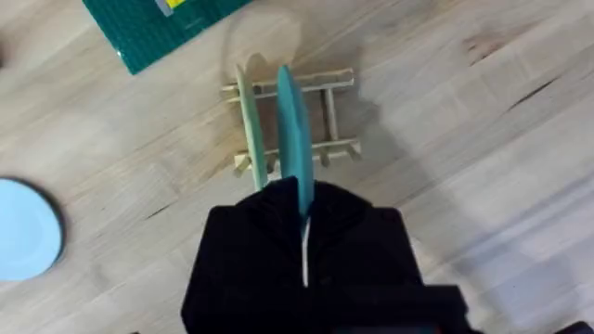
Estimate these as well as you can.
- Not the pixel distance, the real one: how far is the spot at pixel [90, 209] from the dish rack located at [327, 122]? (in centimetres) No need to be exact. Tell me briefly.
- Just about 27 cm.
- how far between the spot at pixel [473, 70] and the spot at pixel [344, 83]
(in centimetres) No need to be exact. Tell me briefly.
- I'd say 13 cm.
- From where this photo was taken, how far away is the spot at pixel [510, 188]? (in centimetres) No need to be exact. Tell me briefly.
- Estimated at 36 cm.
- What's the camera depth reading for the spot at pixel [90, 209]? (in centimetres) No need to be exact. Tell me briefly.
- Estimated at 36 cm.
